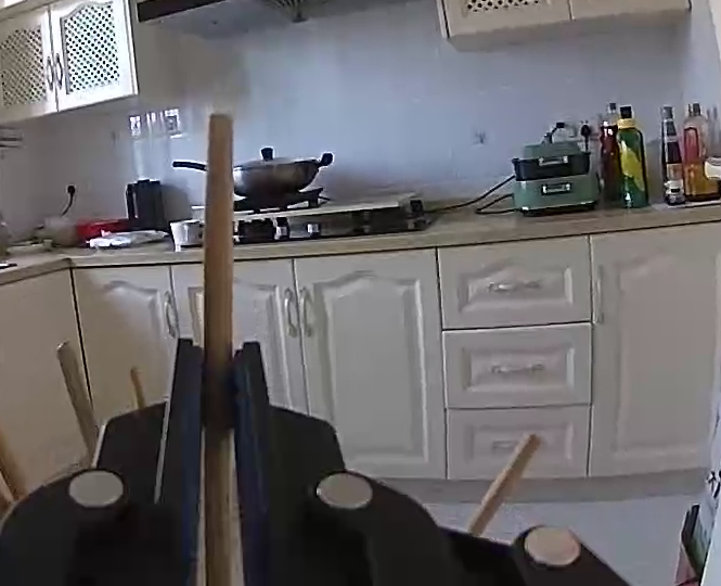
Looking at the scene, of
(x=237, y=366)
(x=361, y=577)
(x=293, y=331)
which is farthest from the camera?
(x=293, y=331)

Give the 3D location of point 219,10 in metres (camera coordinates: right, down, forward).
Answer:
(-0.422, -0.881, 1.935)

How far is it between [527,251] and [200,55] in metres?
1.447

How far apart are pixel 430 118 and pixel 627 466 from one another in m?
1.248

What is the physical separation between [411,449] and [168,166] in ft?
4.630

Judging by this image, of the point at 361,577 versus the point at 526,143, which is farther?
the point at 526,143

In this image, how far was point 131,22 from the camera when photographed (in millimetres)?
2112

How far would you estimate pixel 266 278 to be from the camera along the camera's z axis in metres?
1.877

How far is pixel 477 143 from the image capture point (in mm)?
2142

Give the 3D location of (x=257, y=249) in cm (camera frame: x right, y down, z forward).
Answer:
(-28.8, -12.3, 186.4)

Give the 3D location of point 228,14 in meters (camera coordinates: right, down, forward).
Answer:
(-0.403, -0.884, 1.980)

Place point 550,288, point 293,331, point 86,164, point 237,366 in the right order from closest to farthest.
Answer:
point 237,366
point 550,288
point 293,331
point 86,164

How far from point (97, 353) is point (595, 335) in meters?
1.535

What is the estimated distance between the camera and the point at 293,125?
2293 millimetres

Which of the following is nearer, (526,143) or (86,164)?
(526,143)

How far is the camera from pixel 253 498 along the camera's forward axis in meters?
0.085

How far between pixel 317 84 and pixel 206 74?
44.5cm

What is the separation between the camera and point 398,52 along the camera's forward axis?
7.033ft

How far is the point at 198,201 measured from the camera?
2.433 metres

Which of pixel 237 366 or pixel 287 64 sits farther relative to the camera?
pixel 287 64

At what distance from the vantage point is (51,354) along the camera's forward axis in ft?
6.455

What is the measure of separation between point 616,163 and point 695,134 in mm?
259

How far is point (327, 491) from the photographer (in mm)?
84
